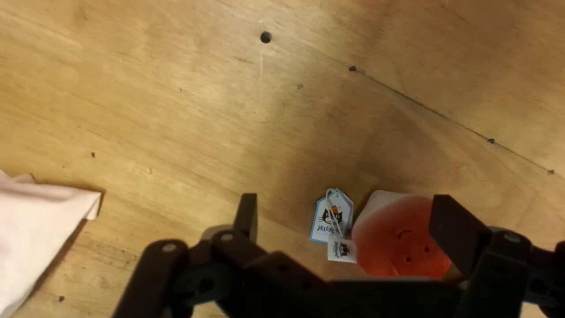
Guess how far point 67,198 is from the lens. No need to be exact. Say it as you would aloud. Twenty-eight centimetres.
72 centimetres — is point 346,126 closer than that to the camera? Yep.
Range to point 417,217? No need to be exact. Say it as you would aloud. Twenty-four centimetres.
Camera distance of point 24,46? No need to be exact. Say it as you would aloud. Twenty-six centimetres.
Find the distance between point 487,91 and the camera. No need to be exact. Say it as you would aloud. Twenty-nine centimetres.
Camera distance of point 218,79? No need to be exact. Say it as you would aloud. Twenty-eight centimetres.
